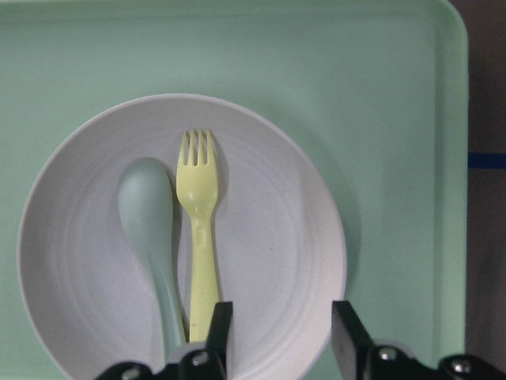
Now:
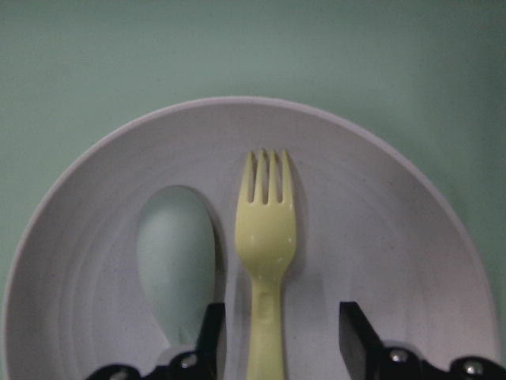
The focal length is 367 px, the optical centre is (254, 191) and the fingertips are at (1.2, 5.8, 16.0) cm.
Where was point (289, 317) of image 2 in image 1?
[219, 244]
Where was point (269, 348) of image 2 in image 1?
[206, 264]
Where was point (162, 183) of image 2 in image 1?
[126, 155]
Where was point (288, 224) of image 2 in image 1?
[212, 178]
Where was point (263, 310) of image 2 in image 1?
[200, 238]
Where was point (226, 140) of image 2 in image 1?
[168, 124]
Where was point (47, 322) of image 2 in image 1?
[48, 258]
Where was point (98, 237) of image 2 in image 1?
[82, 197]
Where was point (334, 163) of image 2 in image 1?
[241, 136]
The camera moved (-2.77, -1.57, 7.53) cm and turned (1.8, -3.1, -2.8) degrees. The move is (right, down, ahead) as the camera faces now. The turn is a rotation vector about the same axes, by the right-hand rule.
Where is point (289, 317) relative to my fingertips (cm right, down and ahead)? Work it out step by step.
In image 1: (219, 244)
Lens distortion: small
With the camera's turn undone = (219, 244) rotated by (-1.8, 3.1, 2.8) degrees = (236, 254)
Parallax in y = 254 - 317 = -63 px
Pixels from centre = 254 - 191 = 63 px
Depth = (focal length · move down - pixels from centre · move ahead) / parallax = (367 · (-1.57) - 63 · 7.53) / (-63) = (-576.19 - 474.39) / (-63) = -1050.58 / (-63) = 16.7 cm
Right of the camera = (x - centre x) · depth / focal length = (289 - 254) · 16.7 / 367 = 1.6 cm
Down from the camera = (y - centre y) · depth / focal length = (317 - 191) · 16.7 / 367 = 5.7 cm
Offset = (right, down, depth) - fingertips = (1.6, 5.7, 16.7) - (1.2, 5.8, 16.0) = (0.4, -0.1, 0.7) cm
If I closed now, would that point be between the fingertips? maybe
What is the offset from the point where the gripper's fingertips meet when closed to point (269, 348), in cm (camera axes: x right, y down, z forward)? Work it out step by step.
In image 1: (206, 264)
Lens distortion: small
With the camera's turn undone = (206, 264) rotated by (-1.8, 3.1, 2.8) degrees = (222, 274)
Parallax in y = 274 - 348 = -74 px
Pixels from centre = 274 - 191 = 83 px
Depth = (focal length · move down - pixels from centre · move ahead) / parallax = (367 · (-1.57) - 83 · 7.53) / (-74) = (-576.19 - 624.99) / (-74) = -1201.18 / (-74) = 16.2 cm
Right of the camera = (x - centre x) · depth / focal length = (269 - 254) · 16.2 / 367 = 0.7 cm
Down from the camera = (y - centre y) · depth / focal length = (348 - 191) · 16.2 / 367 = 6.9 cm
Offset = (right, down, depth) - fingertips = (0.7, 6.9, 16.2) - (1.2, 5.8, 16.0) = (-0.5, 1.1, 0.2) cm
If I closed now, would that point be between the fingertips? maybe
